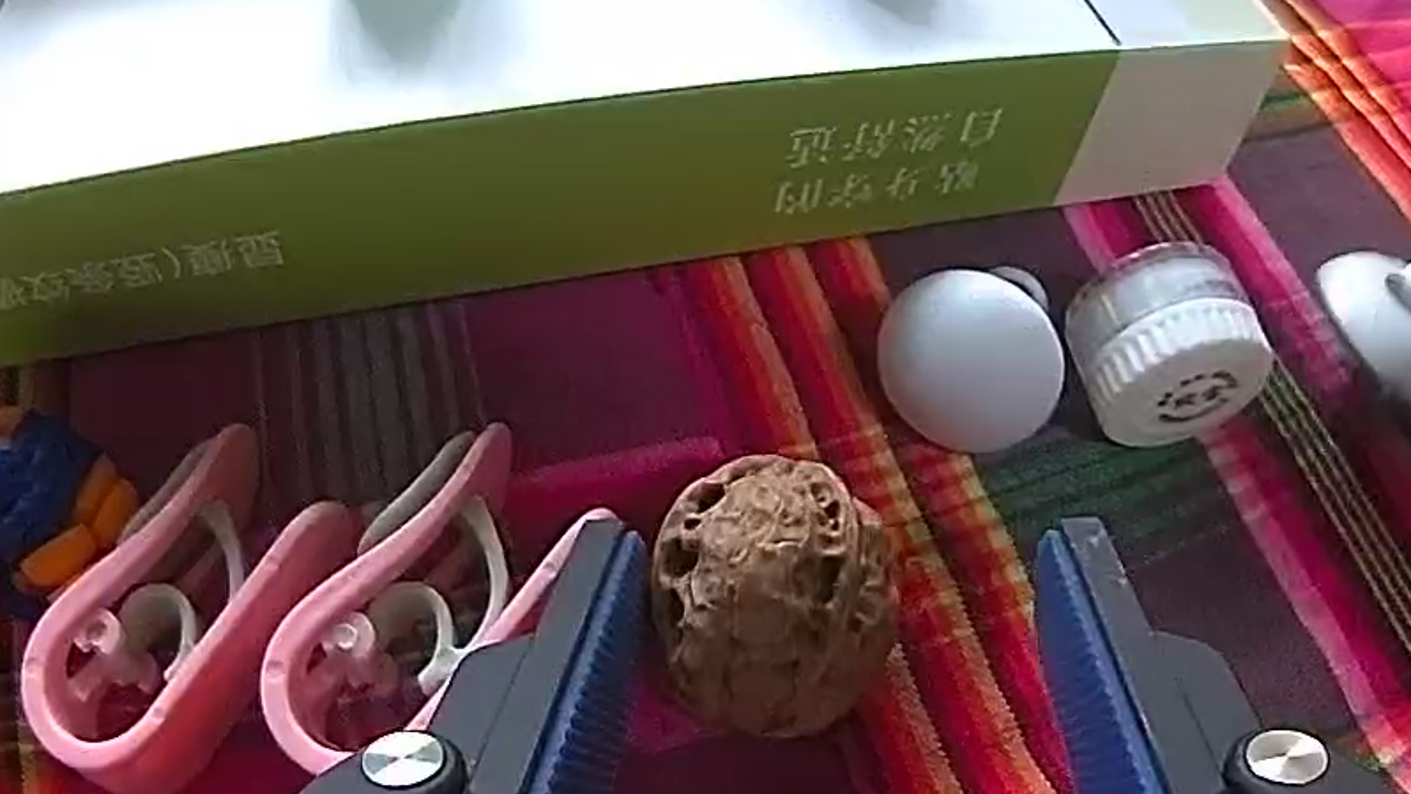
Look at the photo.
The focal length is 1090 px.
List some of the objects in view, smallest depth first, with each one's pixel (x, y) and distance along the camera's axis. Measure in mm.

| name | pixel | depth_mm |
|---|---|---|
| pink clip | [336, 644] | 105 |
| brown walnut | [775, 609] | 109 |
| white ball | [973, 361] | 139 |

